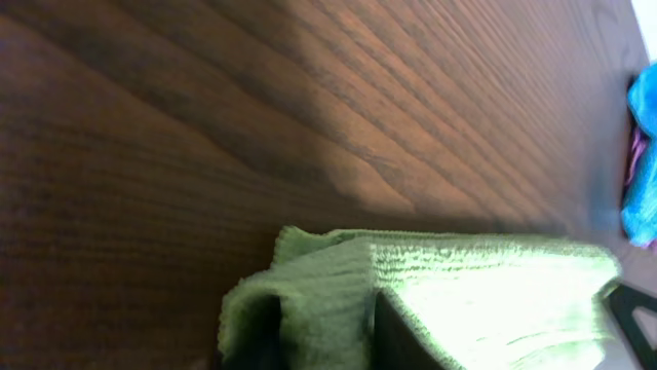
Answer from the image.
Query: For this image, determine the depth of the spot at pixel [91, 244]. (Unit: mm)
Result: 76
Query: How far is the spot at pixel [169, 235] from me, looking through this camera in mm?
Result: 86
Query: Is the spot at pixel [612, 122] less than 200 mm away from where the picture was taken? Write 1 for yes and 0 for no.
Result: 0
